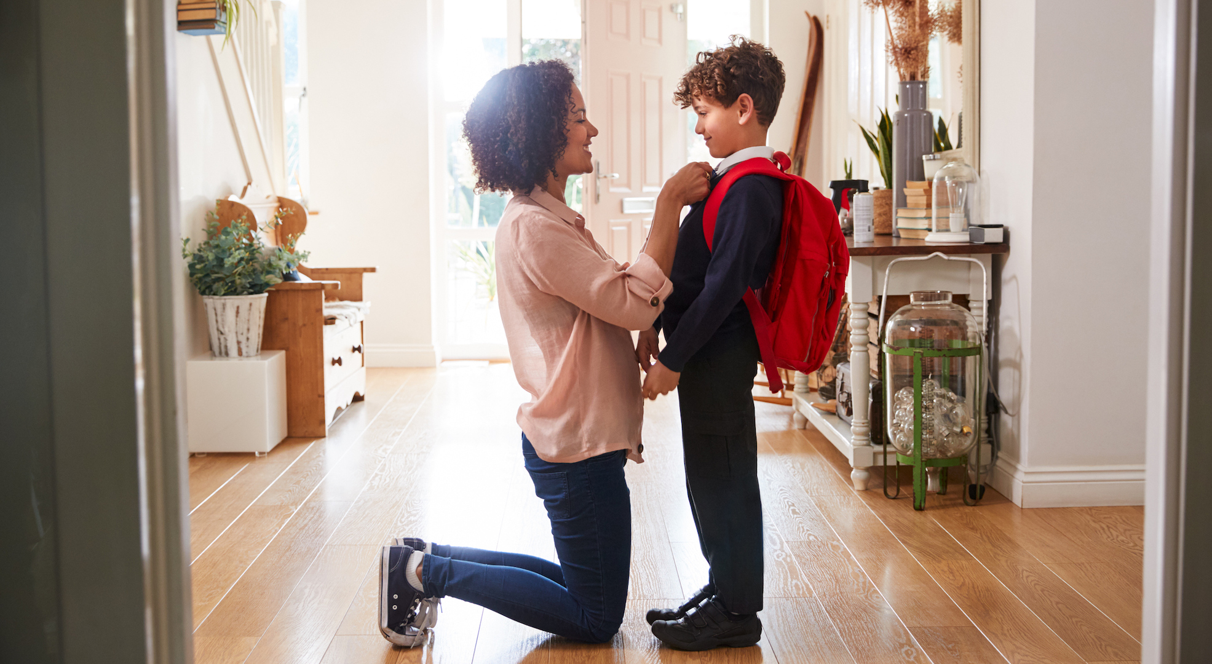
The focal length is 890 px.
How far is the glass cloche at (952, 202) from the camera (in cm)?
297.9
